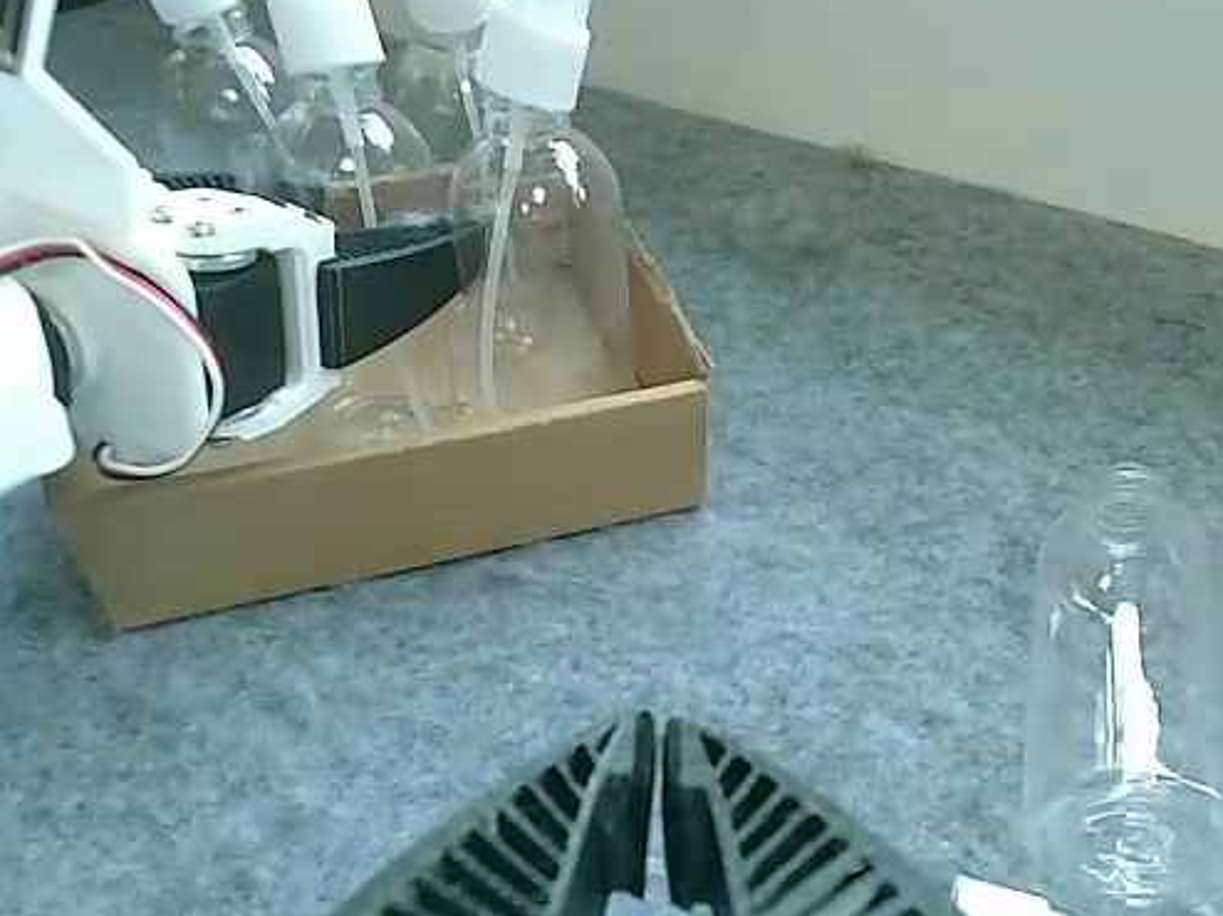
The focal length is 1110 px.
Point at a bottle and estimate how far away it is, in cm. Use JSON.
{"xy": [1137, 820], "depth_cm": 23.1}
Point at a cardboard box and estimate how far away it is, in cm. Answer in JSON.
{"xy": [295, 511], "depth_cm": 25.9}
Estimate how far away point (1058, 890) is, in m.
0.219
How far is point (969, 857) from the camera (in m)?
0.225
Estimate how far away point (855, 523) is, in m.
0.300
